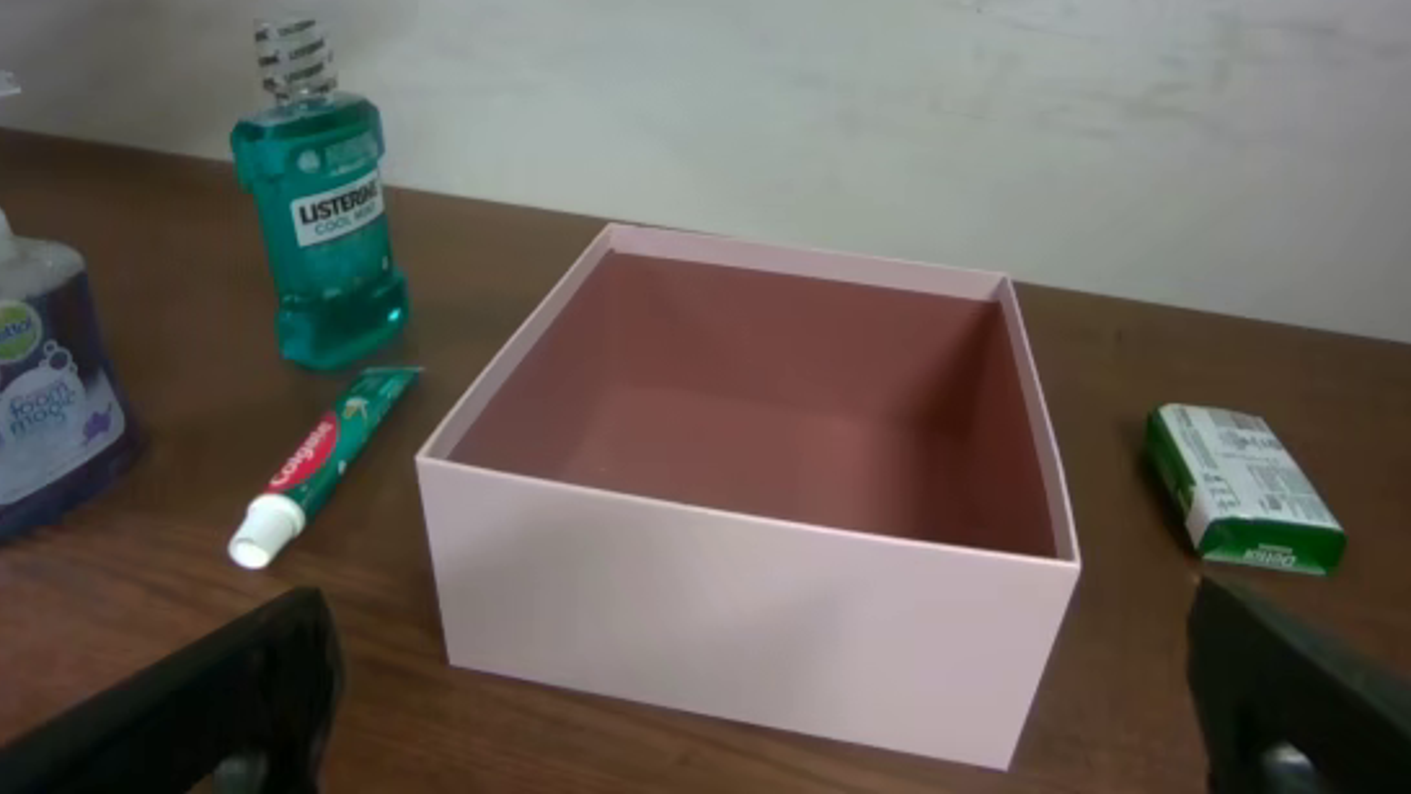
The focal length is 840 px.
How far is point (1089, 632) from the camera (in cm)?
32.4
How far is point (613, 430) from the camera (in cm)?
41.5
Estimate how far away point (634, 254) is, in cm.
40.8
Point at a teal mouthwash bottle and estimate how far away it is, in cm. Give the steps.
Pixel: (311, 143)
Opposite edges: (285, 20), (347, 364)
Apparent size = √((347 - 285)² + (364 - 20)²) = 350 px
True size ≈ 17.7 cm
Distance from the camera = focal length × true size / apparent size = 840 × 17.7 / 350 = 42.5 cm
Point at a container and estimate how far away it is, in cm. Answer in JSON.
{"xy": [701, 440], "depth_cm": 41.4}
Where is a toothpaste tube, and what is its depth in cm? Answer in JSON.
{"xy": [293, 497], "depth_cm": 33.5}
